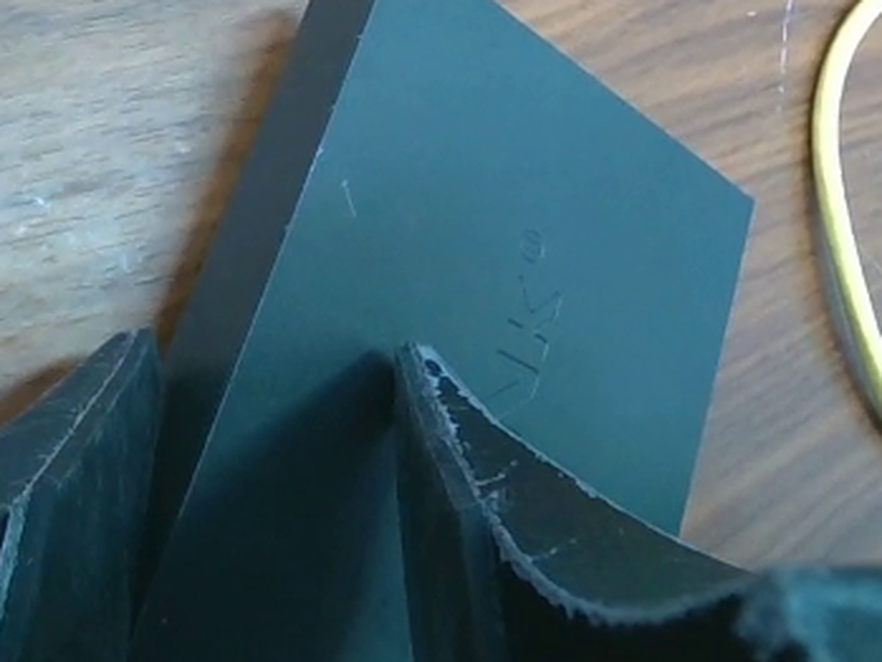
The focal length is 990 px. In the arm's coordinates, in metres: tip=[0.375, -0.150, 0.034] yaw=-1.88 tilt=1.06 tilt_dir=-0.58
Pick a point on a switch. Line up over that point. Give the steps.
Switch: at (468, 248)
Spot straight below the gripper: (277, 365)
Offset right in the picture ≈ 0.032 m
Offset up in the picture ≈ 0.019 m
Picture right, in the arm's axes = (cos(yaw), sin(yaw)) = (cos(-1.88), sin(-1.88)) = (-0.304, -0.953)
Picture up, in the arm's axes = (-sin(yaw), cos(yaw)) = (0.953, -0.304)
Move = offset right · picture right + offset up · picture up = 0.032 · (-0.304, -0.953) + 0.019 · (0.953, -0.304) = (0.008, -0.036) m
Target = tip + move = (0.375, -0.150) + (0.008, -0.036) = (0.383, -0.186) m
Distance to move = √(0.008² + (-0.036)²) = 0.037 m
Already lined up (within 0.02 m)? 0.037 ≥ 0.02, so no
